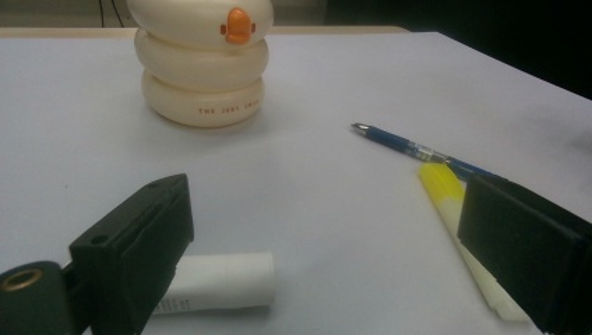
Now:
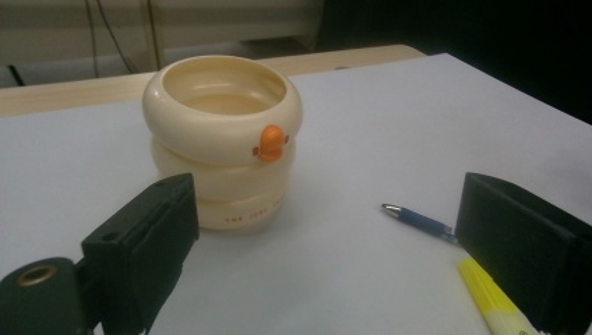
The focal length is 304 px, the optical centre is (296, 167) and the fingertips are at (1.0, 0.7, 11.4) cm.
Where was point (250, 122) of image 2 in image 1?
[219, 4]
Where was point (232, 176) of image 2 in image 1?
[203, 60]
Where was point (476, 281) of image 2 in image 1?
[432, 179]
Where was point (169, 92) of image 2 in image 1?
out of view
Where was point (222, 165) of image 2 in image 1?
[194, 47]
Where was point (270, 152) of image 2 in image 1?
[237, 33]
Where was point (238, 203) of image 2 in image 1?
[210, 95]
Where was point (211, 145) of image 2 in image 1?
[183, 21]
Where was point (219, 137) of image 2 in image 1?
[191, 13]
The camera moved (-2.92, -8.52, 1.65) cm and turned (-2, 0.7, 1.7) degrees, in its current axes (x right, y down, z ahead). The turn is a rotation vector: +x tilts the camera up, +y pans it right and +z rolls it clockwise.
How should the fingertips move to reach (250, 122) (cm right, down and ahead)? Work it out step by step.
Match in image 1: (219, 4)
Lens distortion: small
Corrected for the turn = (219, 4) rotated by (2, -0.7, -1.7) degrees = (208, -8)
Disparity in y = -8 - 122 = -130 px
Pixels from centre = -8 - 167 = -175 px
Depth = (focal length * move down - pixels from centre * move ahead) / disparity = (304 * (-8.52) - (-175) * 1.65) / (-130) = (-2590.08 - (-288.75)) / (-130) = -2301.33 / (-130) = 17.7 cm
Right of the camera = (x - centre x) * depth / focal length = (250 - 296) * 17.7 / 304 = -2.7 cm
Down from the camera = (y - centre y) * depth / focal length = (122 - 167) * 17.7 / 304 = -2.6 cm
From the fingertips = (right, down, depth) - fingertips = (-2.7, -2.6, 17.7) - (1.0, 0.7, 11.4) = (-3.7, -3.3, 6.3) cm
If I closed now, would that point be between the fingertips? no
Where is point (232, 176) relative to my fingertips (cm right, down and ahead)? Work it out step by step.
Match in image 1: (203, 60)
Lens distortion: small
Corrected for the turn = (203, 60) rotated by (2, -0.7, -1.7) degrees = (194, 50)
Disparity in y = 50 - 176 = -126 px
Pixels from centre = 50 - 167 = -117 px
Depth = (focal length * move down - pixels from centre * move ahead) / disparity = (304 * (-8.52) - (-117) * 1.65) / (-126) = (-2590.08 - (-193.05)) / (-126) = -2397.03 / (-126) = 19.0 cm
Right of the camera = (x - centre x) * depth / focal length = (232 - 296) * 19.0 / 304 = -4.0 cm
Down from the camera = (y - centre y) * depth / focal length = (176 - 167) * 19.0 / 304 = 0.6 cm
From the fingertips = (right, down, depth) - fingertips = (-4.0, 0.6, 19.0) - (1.0, 0.7, 11.4) = (-5.0, -0.1, 7.6) cm
If I closed now, would that point be between the fingertips? no
